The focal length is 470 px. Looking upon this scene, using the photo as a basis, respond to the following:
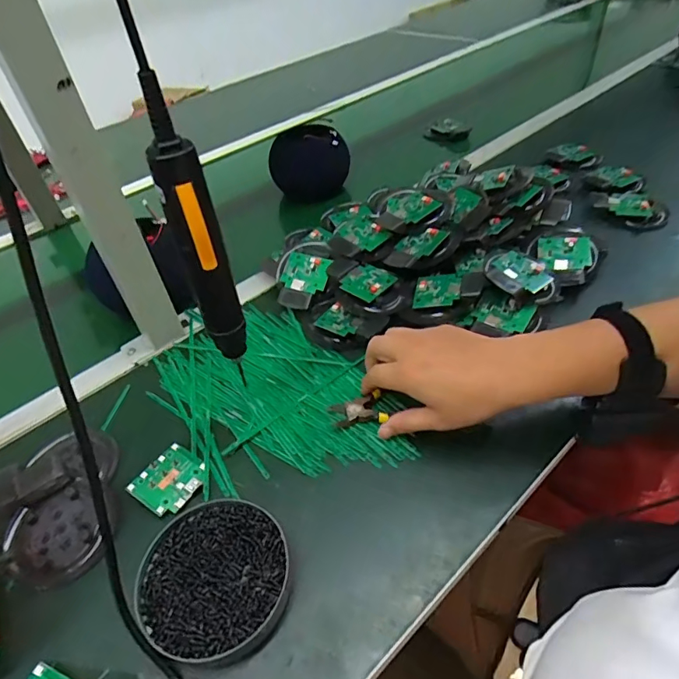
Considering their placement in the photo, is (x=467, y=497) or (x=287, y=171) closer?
(x=467, y=497)

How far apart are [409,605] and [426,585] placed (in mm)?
19

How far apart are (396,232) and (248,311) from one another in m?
0.22

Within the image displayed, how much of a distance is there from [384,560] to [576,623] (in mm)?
162

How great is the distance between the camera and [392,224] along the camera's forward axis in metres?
0.62

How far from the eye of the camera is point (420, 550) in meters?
0.38

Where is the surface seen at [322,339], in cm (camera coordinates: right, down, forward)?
(-1.9, 0.0, 54.7)

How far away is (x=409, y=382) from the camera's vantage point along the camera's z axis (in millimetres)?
409

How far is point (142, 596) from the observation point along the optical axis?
0.35 m

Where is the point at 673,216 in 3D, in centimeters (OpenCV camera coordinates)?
(48.1, -17.7, 68.2)

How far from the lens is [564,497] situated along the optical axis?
741 mm

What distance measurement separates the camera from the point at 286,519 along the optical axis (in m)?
0.40

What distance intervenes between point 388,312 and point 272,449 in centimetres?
20.7

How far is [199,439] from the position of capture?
0.47 metres

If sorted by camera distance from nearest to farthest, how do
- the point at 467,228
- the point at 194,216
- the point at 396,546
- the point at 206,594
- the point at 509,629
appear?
the point at 194,216 → the point at 206,594 → the point at 396,546 → the point at 509,629 → the point at 467,228

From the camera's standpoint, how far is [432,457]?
43.1 cm

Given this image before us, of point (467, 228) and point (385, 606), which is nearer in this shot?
point (385, 606)

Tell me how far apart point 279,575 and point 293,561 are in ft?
0.08

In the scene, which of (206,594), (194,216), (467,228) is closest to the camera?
(194,216)

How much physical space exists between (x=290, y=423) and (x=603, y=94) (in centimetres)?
110.8

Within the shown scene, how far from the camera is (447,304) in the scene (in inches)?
20.86

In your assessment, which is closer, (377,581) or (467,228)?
(377,581)

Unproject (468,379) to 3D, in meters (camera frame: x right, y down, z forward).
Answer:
(0.106, 0.033, 0.391)
